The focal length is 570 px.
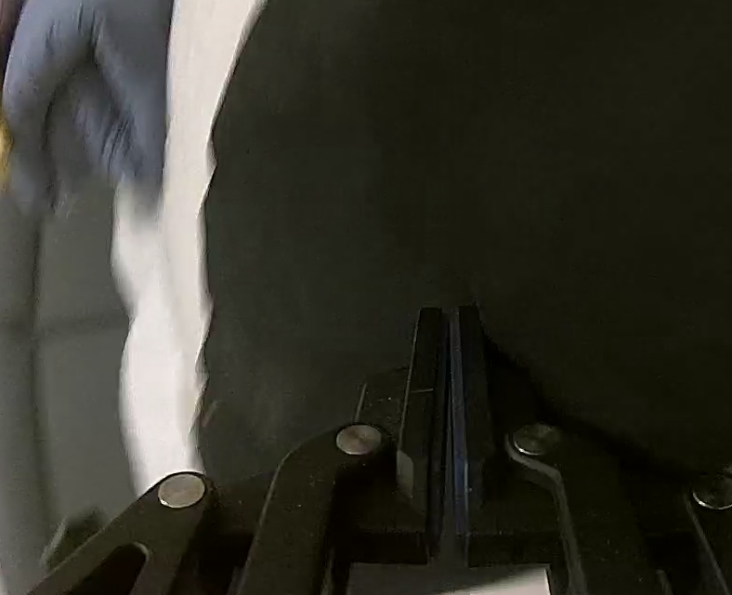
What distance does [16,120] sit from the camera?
1.027m

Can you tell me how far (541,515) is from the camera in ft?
0.241

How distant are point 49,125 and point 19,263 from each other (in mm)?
881

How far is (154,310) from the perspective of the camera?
58.23 inches

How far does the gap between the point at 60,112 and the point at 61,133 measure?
61 mm

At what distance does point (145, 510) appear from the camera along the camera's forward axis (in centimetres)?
7.4

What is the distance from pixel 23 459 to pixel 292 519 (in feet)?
6.310

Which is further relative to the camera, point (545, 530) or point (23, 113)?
point (23, 113)

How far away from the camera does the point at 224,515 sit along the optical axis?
7.8 centimetres

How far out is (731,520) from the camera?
6.2cm

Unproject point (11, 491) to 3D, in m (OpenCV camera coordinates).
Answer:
(-1.145, 0.673, 1.488)

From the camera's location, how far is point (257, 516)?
0.077 meters

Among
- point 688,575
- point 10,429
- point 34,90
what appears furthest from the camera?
point 10,429

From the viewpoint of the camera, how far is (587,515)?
0.066 metres

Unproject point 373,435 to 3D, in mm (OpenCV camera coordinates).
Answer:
(1, 22, 88)

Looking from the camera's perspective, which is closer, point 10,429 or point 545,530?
point 545,530

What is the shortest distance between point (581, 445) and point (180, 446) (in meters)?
1.391

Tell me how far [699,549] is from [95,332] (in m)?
1.963

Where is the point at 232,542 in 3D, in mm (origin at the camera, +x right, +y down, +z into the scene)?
(-20, 35, 74)

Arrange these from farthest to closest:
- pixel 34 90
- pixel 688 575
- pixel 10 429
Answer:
pixel 10 429, pixel 34 90, pixel 688 575

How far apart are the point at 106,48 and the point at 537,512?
1118 mm

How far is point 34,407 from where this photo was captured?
1.635m

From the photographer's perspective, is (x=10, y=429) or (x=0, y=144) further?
(x=10, y=429)
